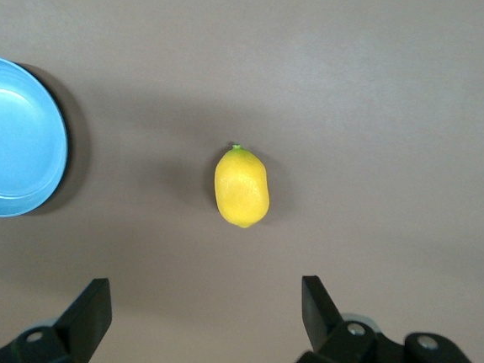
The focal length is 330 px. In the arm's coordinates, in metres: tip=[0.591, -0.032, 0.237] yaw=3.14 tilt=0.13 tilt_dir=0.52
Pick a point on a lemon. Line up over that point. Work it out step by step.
Lemon: at (242, 187)
Where the gripper would land: (235, 190)
Offset right in the picture ≈ 0.007 m
Offset up in the picture ≈ 0.004 m
Picture right, in the arm's axes = (cos(yaw), sin(yaw)) = (cos(3.14), sin(3.14)) = (-1.000, 0.002)
Picture up, in the arm's axes = (-sin(yaw), cos(yaw)) = (-0.002, -1.000)
Move = offset right × picture right + offset up × picture up = 0.007 × (-1.000, 0.002) + 0.004 × (-0.002, -1.000) = (-0.007, -0.004) m
Target = tip + move = (0.591, -0.032) + (-0.007, -0.004) = (0.584, -0.036) m
Distance to move = √((-0.007)² + (-0.004)²) = 0.008 m
Lined up before moving (within 0.02 m)? 0.008 < 0.02, so yes
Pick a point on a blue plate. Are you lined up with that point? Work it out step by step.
Blue plate: at (3, 134)
Where the gripper would land: (235, 190)
Offset right in the picture ≈ -0.296 m
Offset up in the picture ≈ 0.053 m
Picture right, in the arm's axes = (cos(yaw), sin(yaw)) = (cos(3.14), sin(3.14)) = (-1.000, 0.002)
Picture up, in the arm's axes = (-sin(yaw), cos(yaw)) = (-0.002, -1.000)
Move = offset right × picture right + offset up × picture up = -0.296 × (-1.000, 0.002) + 0.053 × (-0.002, -1.000) = (0.296, -0.054) m
Target = tip + move = (0.591, -0.032) + (0.296, -0.054) = (0.887, -0.086) m
Distance to move = √(0.296² + (-0.054)²) = 0.301 m
Lined up (within 0.02 m)? 0.301 ≥ 0.02, so no
